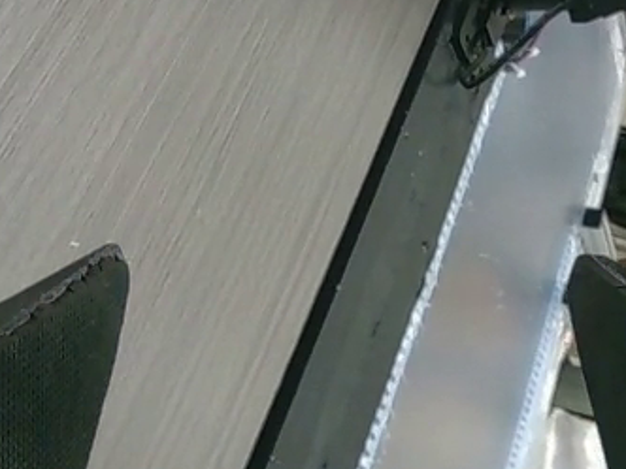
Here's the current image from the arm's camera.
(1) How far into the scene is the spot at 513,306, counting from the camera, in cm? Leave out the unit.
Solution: 78
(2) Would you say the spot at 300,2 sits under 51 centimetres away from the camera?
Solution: Yes
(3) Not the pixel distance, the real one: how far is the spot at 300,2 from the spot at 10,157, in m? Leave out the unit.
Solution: 0.19
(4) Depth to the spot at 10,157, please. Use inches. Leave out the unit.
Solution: 11
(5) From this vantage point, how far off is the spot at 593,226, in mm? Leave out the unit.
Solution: 960
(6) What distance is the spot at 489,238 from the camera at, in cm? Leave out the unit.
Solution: 68
